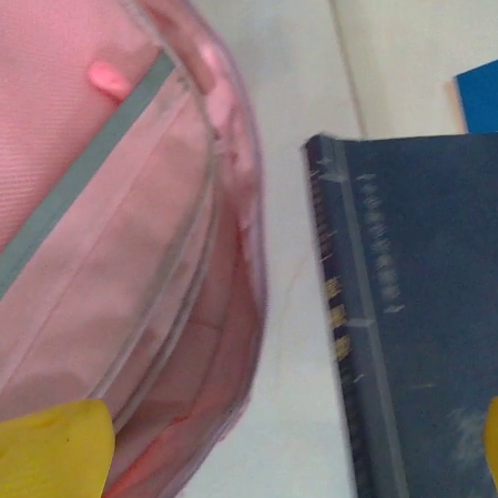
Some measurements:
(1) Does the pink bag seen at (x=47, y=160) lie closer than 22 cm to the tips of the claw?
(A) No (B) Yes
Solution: B
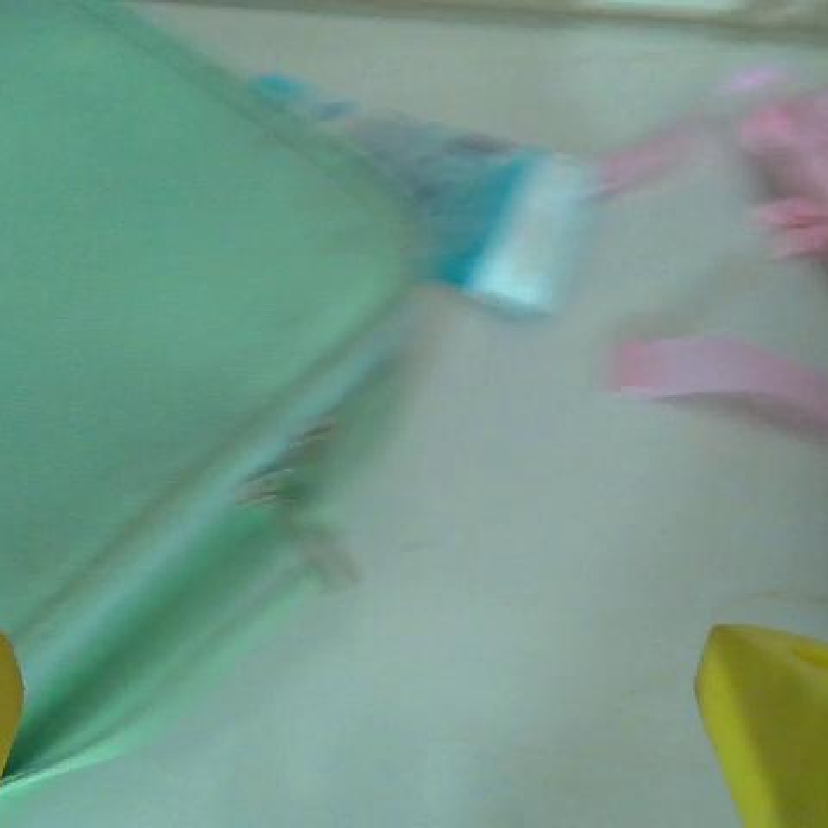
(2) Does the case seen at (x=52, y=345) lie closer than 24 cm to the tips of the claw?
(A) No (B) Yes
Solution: B
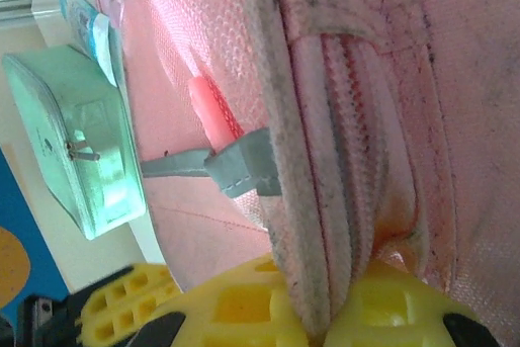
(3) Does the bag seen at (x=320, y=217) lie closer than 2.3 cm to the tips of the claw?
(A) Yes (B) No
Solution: B
